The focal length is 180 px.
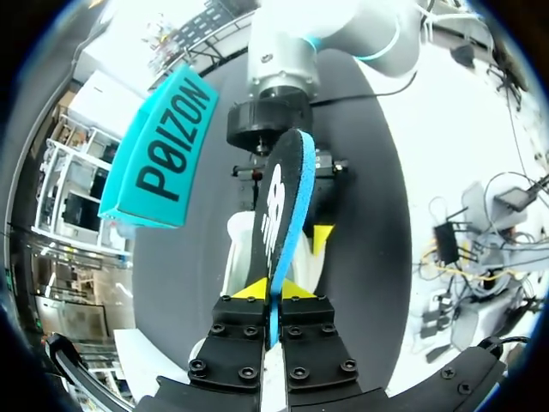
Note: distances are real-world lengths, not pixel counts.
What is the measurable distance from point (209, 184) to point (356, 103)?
1.039 feet

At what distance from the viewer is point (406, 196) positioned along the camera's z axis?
190 millimetres

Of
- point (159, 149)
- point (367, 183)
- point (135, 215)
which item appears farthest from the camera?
point (159, 149)

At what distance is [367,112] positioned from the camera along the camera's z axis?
238mm

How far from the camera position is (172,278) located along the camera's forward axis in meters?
0.332

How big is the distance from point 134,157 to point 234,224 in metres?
0.263

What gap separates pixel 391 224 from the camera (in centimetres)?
19.2

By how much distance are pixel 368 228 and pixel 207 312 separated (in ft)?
0.967

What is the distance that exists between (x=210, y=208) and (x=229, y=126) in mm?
213

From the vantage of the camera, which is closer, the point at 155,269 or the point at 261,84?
the point at 261,84

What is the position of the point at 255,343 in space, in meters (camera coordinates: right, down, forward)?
(-0.008, 0.055, 0.060)

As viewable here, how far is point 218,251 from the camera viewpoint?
0.963 ft

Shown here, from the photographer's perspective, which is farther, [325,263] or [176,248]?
[176,248]

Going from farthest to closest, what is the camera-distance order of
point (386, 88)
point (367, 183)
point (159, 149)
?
1. point (386, 88)
2. point (159, 149)
3. point (367, 183)

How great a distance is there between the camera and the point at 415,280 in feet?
1.971

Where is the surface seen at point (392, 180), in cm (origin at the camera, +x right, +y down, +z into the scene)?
(15.5, -4.0, 20.3)

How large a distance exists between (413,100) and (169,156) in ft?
5.046

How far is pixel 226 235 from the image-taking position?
293mm

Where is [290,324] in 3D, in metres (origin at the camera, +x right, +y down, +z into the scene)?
(0.007, 0.054, 0.073)

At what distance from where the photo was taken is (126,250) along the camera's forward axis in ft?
6.568

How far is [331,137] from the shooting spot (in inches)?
10.05

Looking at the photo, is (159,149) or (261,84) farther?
(159,149)

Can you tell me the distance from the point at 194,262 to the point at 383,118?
41.8 centimetres
